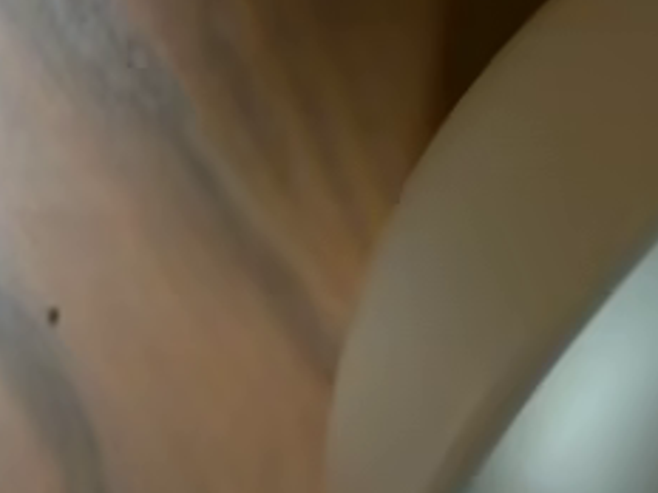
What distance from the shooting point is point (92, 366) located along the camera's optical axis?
162 millimetres

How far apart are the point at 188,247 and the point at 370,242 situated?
3.2 centimetres

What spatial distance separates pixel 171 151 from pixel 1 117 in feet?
0.086

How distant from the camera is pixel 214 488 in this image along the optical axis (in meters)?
0.181

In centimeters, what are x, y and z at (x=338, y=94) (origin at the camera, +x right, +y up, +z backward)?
(0.1, 2.4, -14.9)

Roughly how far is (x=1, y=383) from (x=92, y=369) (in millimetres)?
16

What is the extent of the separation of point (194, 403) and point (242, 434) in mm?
12

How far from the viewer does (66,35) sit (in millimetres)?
136

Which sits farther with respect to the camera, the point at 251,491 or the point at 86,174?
the point at 251,491

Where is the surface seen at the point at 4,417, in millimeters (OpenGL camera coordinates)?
(-58, -31, -163)

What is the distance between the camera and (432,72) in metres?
0.151

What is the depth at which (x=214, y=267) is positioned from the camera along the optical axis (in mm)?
158

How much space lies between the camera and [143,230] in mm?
152

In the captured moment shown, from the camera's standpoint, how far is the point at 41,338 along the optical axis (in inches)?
6.18

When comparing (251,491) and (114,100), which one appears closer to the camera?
(114,100)

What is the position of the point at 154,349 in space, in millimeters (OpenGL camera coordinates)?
(-31, -18, -163)

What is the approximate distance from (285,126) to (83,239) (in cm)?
3.8

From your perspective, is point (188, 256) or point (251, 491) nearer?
point (188, 256)

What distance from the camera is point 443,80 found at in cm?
15.2

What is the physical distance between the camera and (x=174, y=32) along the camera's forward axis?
0.455 ft

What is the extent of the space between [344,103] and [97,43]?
0.040m
